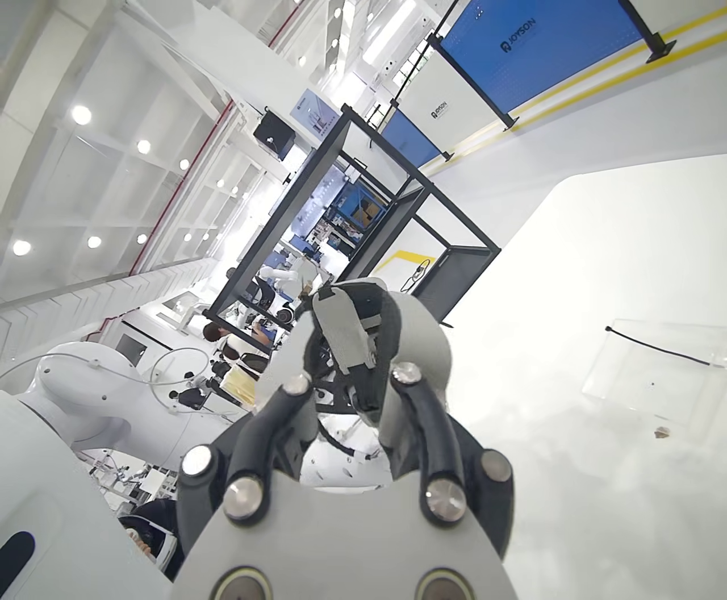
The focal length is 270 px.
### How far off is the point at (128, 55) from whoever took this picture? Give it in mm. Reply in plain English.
In this image, the depth of the point at (128, 55) is roughly 2336mm.

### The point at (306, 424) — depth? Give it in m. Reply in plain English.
The distance between the lens and the point at (306, 424) is 0.081m.

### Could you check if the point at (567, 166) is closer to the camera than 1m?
nope

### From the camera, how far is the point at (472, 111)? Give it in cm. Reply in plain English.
Measured from the camera, the point at (472, 111) is 268.7cm away.

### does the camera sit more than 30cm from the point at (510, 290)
yep

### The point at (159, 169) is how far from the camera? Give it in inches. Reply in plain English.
The z-distance from the camera to the point at (159, 169) is 140.5in.

